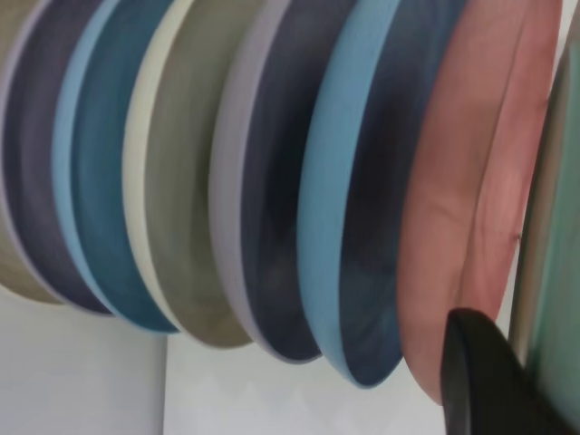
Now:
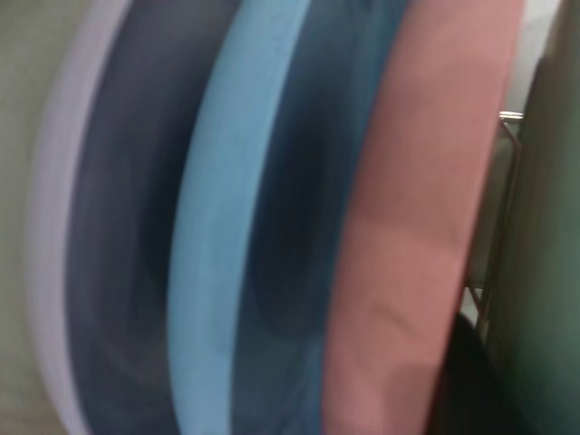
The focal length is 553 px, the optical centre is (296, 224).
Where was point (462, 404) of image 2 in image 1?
on the gripper
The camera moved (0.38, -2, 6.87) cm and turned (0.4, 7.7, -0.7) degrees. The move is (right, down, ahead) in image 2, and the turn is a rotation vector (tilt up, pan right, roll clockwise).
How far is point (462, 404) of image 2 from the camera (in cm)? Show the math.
In image 1: it moves with the camera, so can't triangulate
Estimated depth ≈ 8.5 cm
